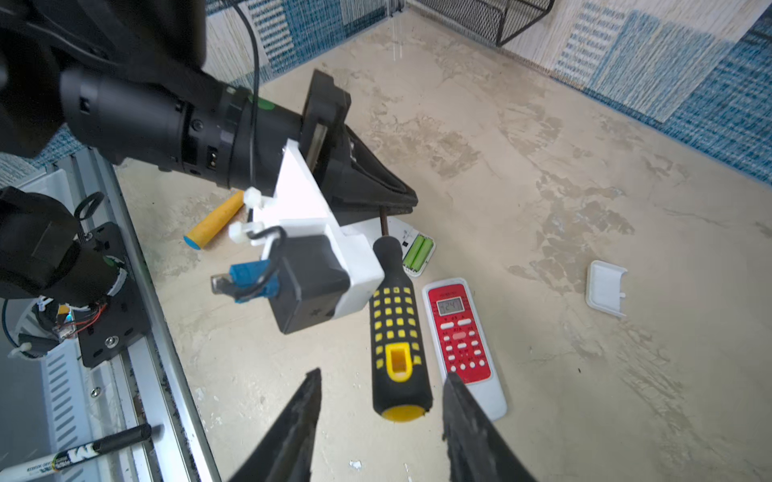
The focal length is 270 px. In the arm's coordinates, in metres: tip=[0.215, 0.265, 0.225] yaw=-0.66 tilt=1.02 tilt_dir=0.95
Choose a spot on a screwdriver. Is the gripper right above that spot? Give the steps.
Screwdriver: at (403, 399)
Going straight down, the gripper lands at: (381, 395)
Error right in the picture ~ 0.008 m
Error up in the picture ~ -0.001 m
Picture right, in the arm's axes = (cos(yaw), sin(yaw)) = (cos(-0.66), sin(-0.66)) = (0.790, -0.613)
Picture up, in the arm's axes = (-sin(yaw), cos(yaw)) = (0.613, 0.790)
Move = error right * picture right + error up * picture up = 0.008 * (0.790, -0.613) + (-0.001) * (0.613, 0.790) = (0.006, -0.006) m
Goal = tip + move = (0.215, 0.265) + (0.006, -0.006) = (0.221, 0.259) m
Distance to move = sqrt(0.006**2 + (-0.006)**2) = 0.008 m
Lined up (within 0.02 m)? 0.008 < 0.02, so yes
